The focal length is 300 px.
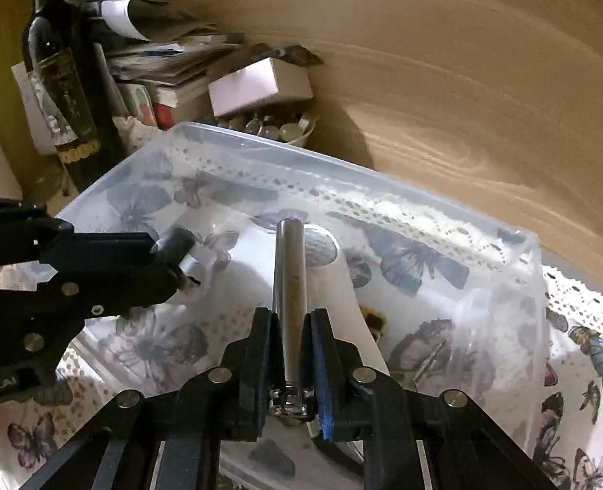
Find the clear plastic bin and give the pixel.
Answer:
(392,196)

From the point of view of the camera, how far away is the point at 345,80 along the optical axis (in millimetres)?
253

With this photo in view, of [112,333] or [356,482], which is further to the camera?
[112,333]

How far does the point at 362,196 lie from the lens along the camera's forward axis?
24.2 centimetres

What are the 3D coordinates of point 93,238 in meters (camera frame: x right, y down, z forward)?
(-0.092, -0.003, 0.109)

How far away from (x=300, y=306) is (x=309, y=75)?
0.801ft

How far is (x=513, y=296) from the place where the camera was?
0.19 meters

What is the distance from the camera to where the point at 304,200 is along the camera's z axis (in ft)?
0.82

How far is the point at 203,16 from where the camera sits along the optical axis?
256 millimetres

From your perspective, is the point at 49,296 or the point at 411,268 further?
the point at 411,268

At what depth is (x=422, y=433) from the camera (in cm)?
6.3

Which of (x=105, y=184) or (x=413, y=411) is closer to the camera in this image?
(x=413, y=411)

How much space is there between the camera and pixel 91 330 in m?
0.16

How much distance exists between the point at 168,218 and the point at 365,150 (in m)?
0.20

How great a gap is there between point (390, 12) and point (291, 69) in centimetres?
10.5

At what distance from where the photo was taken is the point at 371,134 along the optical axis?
11.06 inches

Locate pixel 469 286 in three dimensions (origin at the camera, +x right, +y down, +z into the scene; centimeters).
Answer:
(12.8, 3.1, 19.9)

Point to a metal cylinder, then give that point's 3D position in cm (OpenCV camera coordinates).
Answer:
(288, 278), at (-0.5, 1.5, 12.8)

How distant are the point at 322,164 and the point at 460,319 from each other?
0.460ft
